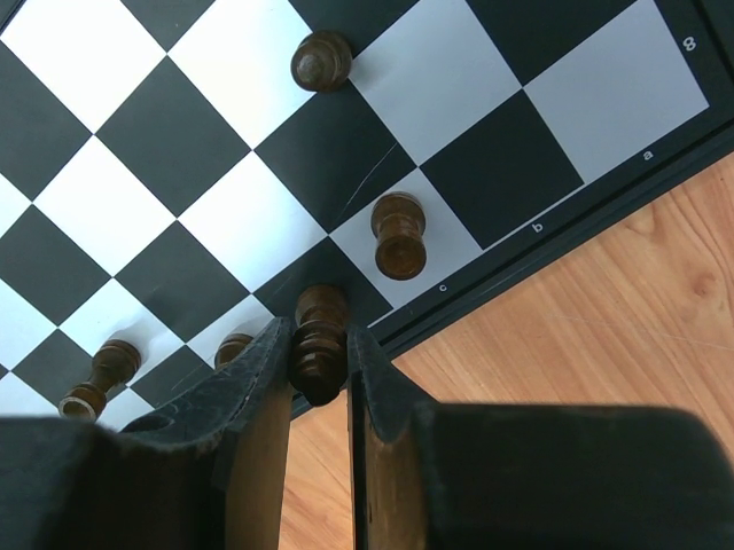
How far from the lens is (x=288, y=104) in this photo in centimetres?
14.1

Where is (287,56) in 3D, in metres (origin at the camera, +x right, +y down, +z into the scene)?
(-0.022, -0.061, 0.136)

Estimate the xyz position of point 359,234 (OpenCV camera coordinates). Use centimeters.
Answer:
(-0.3, -1.3, 15.9)

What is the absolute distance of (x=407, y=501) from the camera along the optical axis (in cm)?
3.0

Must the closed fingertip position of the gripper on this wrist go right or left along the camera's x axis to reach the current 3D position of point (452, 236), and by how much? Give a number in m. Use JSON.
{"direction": "right", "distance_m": 0.041}

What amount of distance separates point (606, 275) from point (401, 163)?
0.092 metres

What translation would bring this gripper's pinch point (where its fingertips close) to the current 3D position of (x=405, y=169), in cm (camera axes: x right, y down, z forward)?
(2.6, -4.9, 0.0)

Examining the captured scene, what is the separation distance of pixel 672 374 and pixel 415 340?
4.35 inches

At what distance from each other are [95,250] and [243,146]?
0.219ft

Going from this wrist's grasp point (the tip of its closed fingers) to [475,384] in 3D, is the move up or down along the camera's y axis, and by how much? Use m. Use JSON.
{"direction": "down", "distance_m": 0.029}

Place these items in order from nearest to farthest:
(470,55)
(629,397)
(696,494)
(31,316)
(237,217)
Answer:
(696,494) < (470,55) < (237,217) < (31,316) < (629,397)

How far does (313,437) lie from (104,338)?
0.171 metres

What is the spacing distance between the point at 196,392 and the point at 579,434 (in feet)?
0.215

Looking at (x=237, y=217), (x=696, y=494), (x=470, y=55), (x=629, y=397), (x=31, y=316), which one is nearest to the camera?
(x=696, y=494)

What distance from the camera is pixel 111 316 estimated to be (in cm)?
17.7

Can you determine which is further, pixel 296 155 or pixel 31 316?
pixel 31 316

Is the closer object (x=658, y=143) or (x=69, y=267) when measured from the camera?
(x=658, y=143)

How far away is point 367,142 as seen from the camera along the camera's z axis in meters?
0.145

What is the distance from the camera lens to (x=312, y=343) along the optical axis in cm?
12.2

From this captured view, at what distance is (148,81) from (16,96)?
0.043 m

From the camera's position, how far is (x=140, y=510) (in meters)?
0.030

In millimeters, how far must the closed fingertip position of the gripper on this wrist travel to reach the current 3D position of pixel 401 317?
35

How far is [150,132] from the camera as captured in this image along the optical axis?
146 mm

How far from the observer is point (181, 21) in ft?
0.433

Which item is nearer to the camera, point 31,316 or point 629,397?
point 31,316

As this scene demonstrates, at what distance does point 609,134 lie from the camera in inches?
5.62

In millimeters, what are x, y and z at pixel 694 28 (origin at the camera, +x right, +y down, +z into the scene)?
(84, -64, 130)
